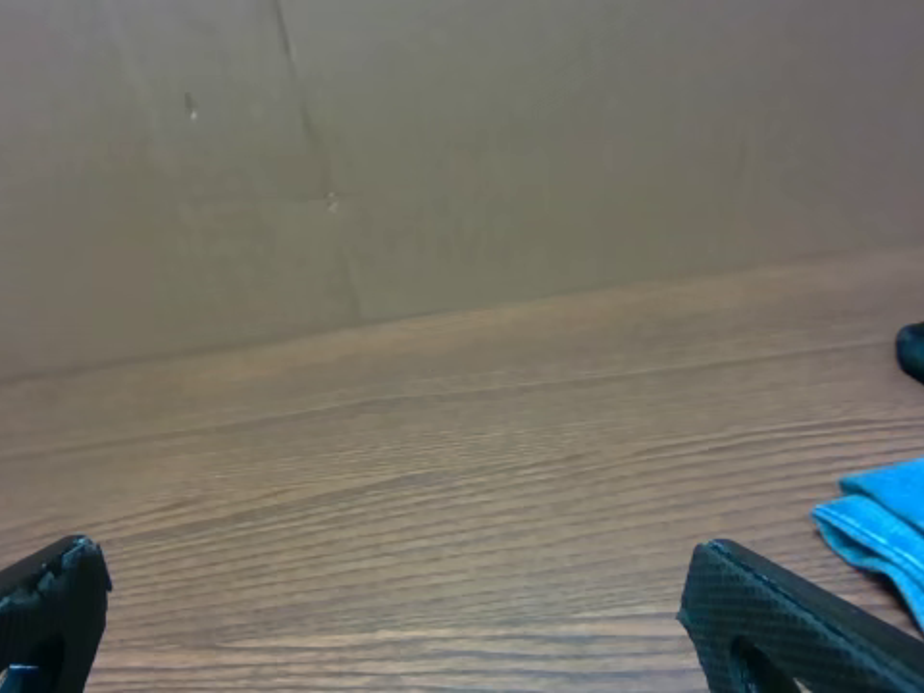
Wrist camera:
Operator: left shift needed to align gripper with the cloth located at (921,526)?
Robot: nope
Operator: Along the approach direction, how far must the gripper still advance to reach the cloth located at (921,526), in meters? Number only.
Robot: 0.141
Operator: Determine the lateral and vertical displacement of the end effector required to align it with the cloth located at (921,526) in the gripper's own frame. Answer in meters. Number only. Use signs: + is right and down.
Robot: [0.227, 0.112]
